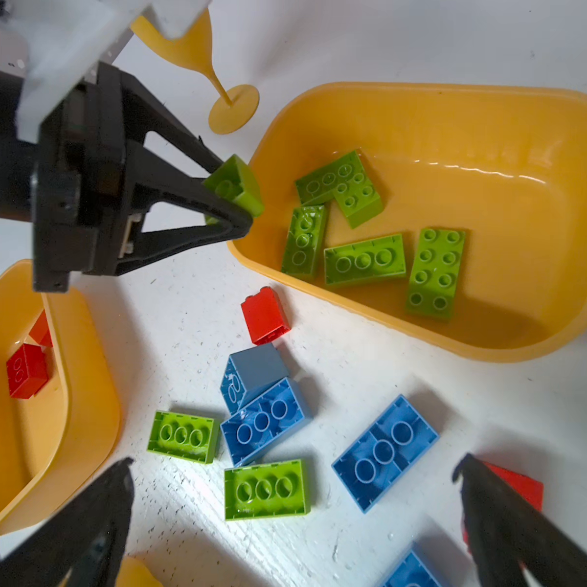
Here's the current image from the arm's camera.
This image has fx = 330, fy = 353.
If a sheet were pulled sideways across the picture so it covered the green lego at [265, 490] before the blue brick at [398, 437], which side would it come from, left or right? Left.
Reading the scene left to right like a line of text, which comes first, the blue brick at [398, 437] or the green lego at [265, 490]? The green lego.
